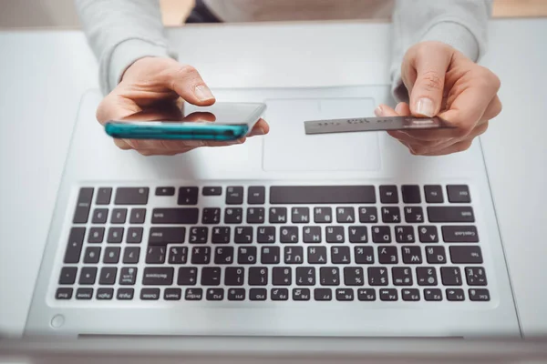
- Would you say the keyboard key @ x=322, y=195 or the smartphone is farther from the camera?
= keyboard key
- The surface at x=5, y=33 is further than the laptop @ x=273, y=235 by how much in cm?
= 10.5
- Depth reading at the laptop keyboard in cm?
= 42.7
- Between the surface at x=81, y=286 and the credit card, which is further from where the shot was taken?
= surface at x=81, y=286
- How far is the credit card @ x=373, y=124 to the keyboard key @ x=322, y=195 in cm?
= 12.1
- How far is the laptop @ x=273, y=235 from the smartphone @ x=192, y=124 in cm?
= 15.6
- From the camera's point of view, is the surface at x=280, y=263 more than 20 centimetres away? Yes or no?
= yes
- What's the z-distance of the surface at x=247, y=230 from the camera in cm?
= 43.4
